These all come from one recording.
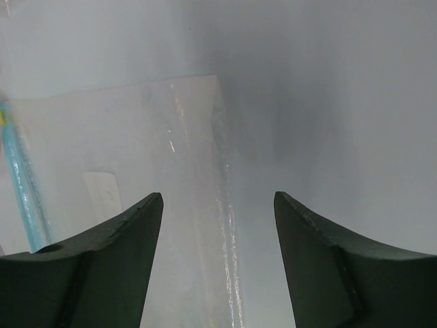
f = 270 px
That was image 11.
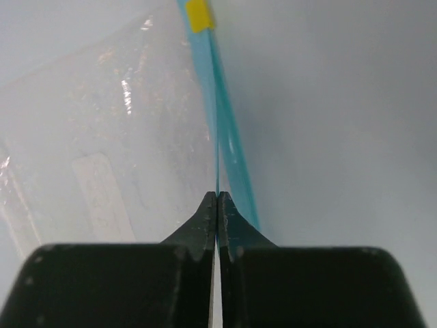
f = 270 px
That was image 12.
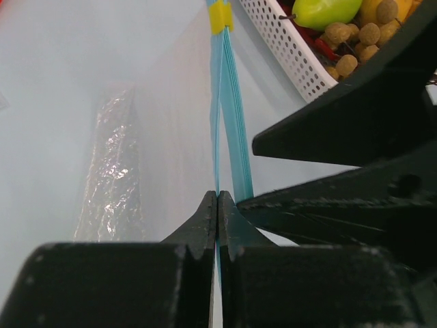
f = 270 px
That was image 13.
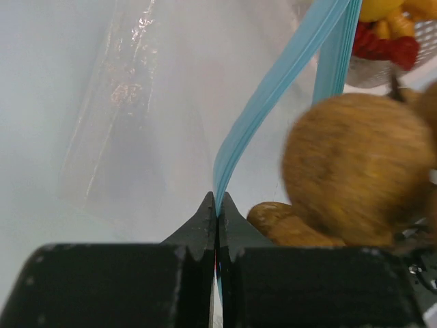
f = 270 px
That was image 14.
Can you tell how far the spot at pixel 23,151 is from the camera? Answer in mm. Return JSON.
{"value_mm": 283}
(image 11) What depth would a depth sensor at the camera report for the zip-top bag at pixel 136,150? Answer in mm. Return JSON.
{"value_mm": 210}
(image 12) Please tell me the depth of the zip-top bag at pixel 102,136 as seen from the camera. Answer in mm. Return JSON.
{"value_mm": 194}
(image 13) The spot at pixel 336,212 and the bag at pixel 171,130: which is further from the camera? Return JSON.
{"value": "bag at pixel 171,130"}
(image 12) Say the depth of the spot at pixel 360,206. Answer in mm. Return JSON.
{"value_mm": 140}
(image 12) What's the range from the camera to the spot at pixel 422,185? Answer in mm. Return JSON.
{"value_mm": 126}
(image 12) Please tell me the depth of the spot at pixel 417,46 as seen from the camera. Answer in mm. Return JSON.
{"value_mm": 112}
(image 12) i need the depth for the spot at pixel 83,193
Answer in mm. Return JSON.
{"value_mm": 220}
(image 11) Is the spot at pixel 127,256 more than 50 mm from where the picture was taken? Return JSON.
{"value": true}
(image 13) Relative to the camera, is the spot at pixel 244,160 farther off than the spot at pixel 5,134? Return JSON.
{"value": false}
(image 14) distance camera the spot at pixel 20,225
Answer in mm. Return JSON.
{"value_mm": 279}
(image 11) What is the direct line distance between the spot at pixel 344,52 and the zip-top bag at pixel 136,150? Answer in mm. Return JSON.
{"value_mm": 157}
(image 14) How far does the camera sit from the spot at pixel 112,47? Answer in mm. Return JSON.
{"value_mm": 311}
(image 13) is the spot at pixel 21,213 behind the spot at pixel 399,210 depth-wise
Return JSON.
{"value": true}
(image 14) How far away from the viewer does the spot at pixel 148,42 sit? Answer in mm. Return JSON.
{"value_mm": 321}
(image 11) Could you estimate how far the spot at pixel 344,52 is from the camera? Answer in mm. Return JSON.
{"value_mm": 132}
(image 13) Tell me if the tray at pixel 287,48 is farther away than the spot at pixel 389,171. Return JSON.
{"value": true}
